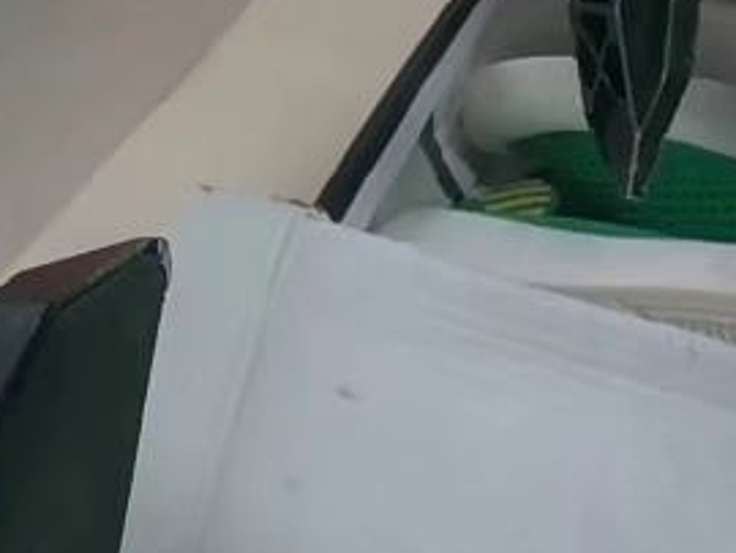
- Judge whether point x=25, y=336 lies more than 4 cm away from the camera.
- Yep
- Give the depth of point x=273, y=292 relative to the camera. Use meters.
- Approx. 0.256 m
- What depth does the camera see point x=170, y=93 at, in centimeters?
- Approx. 39.2 cm
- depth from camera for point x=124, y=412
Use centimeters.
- Approx. 9.2 cm
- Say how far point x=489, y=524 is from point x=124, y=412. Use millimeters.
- Approx. 154 mm
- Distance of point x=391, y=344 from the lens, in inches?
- Approx. 9.7 in
